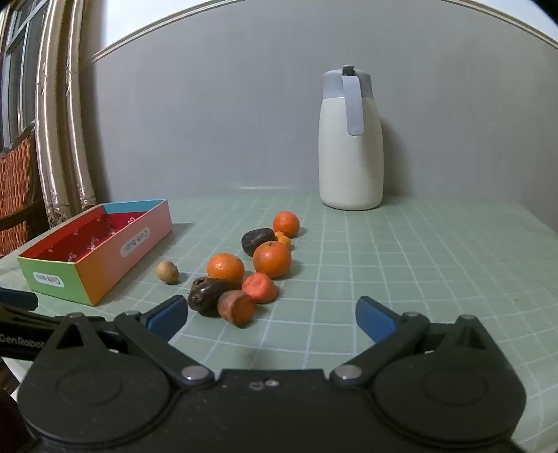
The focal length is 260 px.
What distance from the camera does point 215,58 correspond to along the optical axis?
54.2 cm

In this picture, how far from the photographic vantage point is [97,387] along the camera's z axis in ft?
0.139

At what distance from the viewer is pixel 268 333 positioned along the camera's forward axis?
0.213m

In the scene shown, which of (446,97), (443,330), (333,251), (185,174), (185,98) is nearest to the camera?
(443,330)

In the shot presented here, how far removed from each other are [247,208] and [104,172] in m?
0.619

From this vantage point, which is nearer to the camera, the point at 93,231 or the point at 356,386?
the point at 356,386

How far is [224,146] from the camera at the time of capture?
2.075ft

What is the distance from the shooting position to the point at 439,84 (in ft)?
1.422

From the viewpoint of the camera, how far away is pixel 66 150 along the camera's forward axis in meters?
0.663

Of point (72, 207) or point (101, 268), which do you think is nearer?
point (101, 268)

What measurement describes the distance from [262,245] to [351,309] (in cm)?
11.9

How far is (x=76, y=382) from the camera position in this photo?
0.042m

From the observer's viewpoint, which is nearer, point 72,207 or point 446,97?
point 446,97

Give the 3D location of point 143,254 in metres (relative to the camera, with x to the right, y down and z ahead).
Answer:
(-0.199, 0.027, 0.365)

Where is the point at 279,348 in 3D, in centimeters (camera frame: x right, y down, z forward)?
(0.5, 9.0, 19.4)

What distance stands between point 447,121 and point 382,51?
22.3cm

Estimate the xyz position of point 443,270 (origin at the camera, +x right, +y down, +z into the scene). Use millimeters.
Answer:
(208, 41, 266)

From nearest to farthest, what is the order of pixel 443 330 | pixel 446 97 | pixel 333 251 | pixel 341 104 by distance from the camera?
pixel 443 330
pixel 333 251
pixel 341 104
pixel 446 97

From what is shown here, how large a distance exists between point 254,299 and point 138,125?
70.4 cm

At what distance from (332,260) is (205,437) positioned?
297 millimetres

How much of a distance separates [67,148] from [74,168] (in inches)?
3.14

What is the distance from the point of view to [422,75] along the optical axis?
438 mm

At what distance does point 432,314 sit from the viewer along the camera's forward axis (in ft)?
0.668
